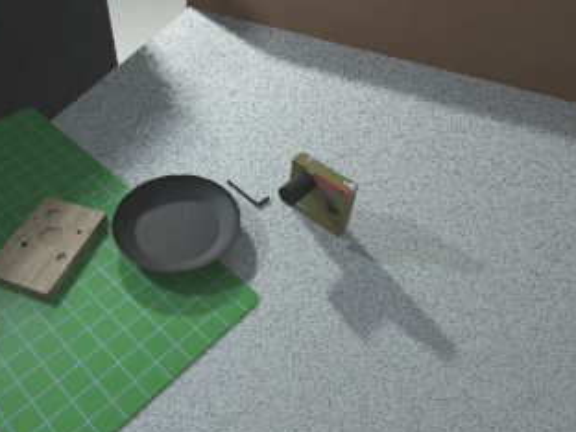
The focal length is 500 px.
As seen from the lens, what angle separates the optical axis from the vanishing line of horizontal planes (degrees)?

about 48°

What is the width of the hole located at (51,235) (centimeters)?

about 4 centimeters

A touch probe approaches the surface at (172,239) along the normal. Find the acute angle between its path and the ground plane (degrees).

about 90°

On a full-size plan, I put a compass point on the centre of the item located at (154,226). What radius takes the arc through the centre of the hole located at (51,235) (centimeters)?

about 19 centimeters

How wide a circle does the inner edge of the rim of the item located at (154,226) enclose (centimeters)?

about 20 centimeters

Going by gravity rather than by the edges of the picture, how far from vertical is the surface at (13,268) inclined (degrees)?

about 90°

